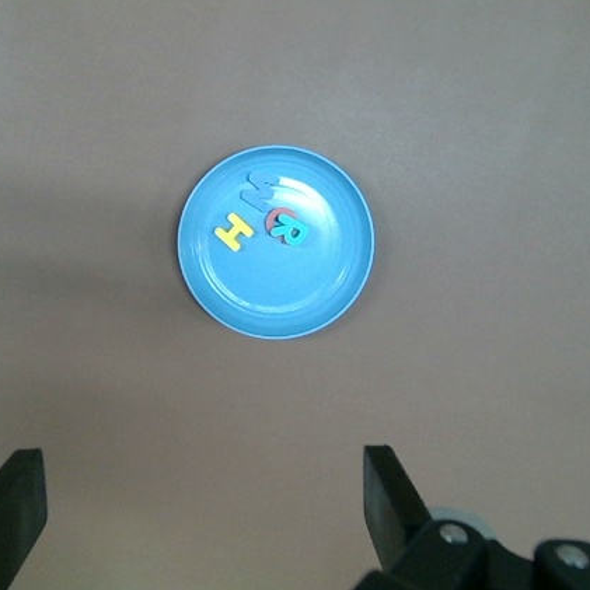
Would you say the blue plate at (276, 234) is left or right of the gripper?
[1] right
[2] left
1
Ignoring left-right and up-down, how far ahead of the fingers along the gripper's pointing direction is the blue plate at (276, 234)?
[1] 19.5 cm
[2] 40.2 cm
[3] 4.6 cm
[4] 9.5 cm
2
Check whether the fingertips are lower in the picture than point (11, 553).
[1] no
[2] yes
1
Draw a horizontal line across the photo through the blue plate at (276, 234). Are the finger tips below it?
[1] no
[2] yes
2
